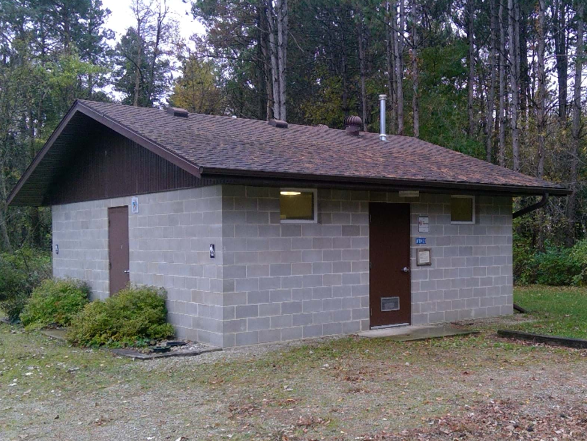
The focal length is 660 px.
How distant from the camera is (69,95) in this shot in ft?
92.3

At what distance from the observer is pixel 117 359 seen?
30.2ft

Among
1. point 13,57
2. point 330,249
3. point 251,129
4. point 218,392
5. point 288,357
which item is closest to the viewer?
point 218,392

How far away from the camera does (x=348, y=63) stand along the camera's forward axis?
30.3 m

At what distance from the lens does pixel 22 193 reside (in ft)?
50.8

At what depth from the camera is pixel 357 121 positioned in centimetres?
1504

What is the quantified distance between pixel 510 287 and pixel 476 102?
66.2 ft

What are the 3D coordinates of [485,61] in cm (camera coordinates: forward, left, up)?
(3090, -898, 741)

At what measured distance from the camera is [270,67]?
27.1 metres

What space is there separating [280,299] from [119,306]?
2.63 m

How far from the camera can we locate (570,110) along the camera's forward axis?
26684 mm

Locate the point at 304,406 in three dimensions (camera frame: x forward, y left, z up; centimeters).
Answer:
(644, -11, -183)

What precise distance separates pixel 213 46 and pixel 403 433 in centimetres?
2709

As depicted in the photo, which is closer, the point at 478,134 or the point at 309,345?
the point at 309,345

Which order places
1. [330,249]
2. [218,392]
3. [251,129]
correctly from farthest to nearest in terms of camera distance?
[251,129] → [330,249] → [218,392]

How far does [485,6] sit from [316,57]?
7.56 metres

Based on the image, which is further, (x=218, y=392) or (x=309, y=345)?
(x=309, y=345)

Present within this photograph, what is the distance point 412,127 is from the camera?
2858cm

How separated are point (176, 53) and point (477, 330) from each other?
25.4m

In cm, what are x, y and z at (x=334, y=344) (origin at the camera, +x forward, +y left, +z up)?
(1000, -63, -189)

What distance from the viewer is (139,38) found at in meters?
32.2

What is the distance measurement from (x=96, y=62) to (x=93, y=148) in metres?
20.8

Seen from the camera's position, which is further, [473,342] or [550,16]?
[550,16]
